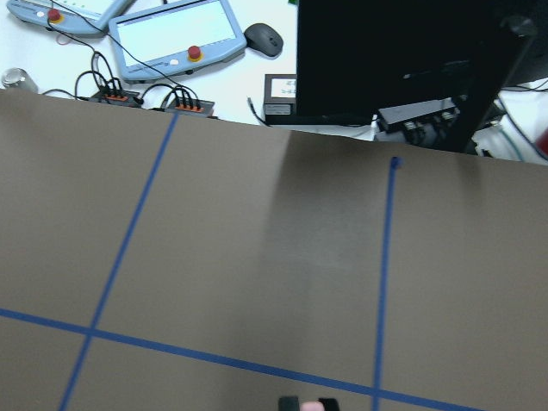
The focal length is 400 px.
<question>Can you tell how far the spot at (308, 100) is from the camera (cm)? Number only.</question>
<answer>63.3</answer>
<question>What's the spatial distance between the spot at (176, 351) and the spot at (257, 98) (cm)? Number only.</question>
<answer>50.0</answer>
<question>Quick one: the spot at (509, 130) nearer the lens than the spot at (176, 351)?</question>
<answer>Nope</answer>
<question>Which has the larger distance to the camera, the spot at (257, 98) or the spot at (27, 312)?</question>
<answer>spot at (257, 98)</answer>
